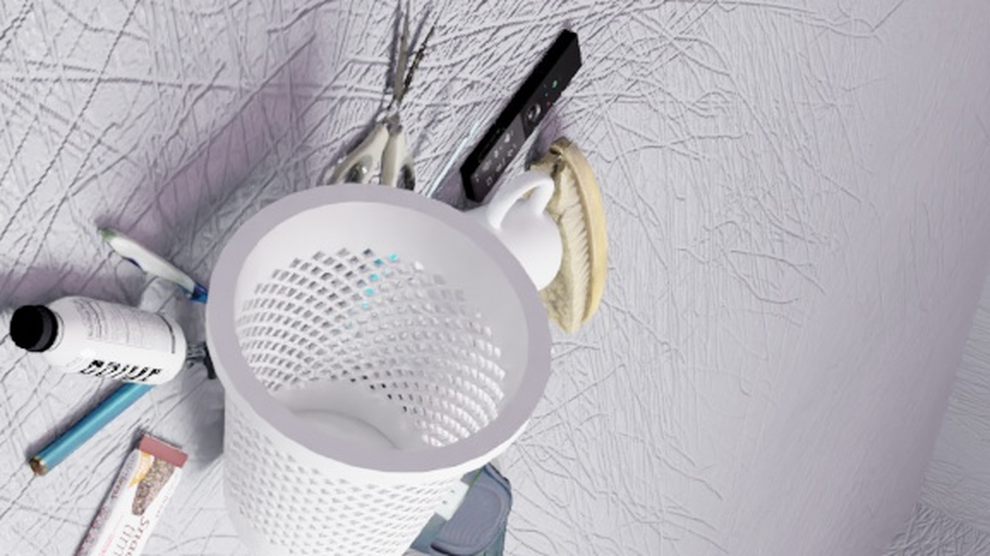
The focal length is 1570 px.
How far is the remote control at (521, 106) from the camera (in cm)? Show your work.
Edge pixels: (580, 41), (463, 196)
Real size across the line of sight: about 14.5 cm
Size in pixels = sqrt((580 - 463)^2 + (196 - 41)^2) = 194 px
Distance = focal length * real size / size in pixels = 1570 * 14.5 / 194 = 117.3 cm
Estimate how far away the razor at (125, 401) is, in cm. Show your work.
Edge pixels: (27, 461), (208, 354)
Real size across the line of sight: about 12.2 cm
Size in pixels = sqrt((208 - 27)^2 + (461 - 354)^2) = 210 px
Distance = focal length * real size / size in pixels = 1570 * 12.2 / 210 = 91.2 cm
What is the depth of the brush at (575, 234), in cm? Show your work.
Edge pixels: (561, 137), (574, 332)
Real size across the line of sight: about 15.9 cm
Size in pixels = sqrt((574 - 561)^2 + (332 - 137)^2) = 195 px
Distance = focal length * real size / size in pixels = 1570 * 15.9 / 195 = 128.0 cm
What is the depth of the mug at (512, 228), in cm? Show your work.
Edge pixels: (453, 214), (545, 304)
Real size across the line of sight: about 9.3 cm
Size in pixels = sqrt((545 - 453)^2 + (304 - 214)^2) = 129 px
Distance = focal length * real size / size in pixels = 1570 * 9.3 / 129 = 113.2 cm
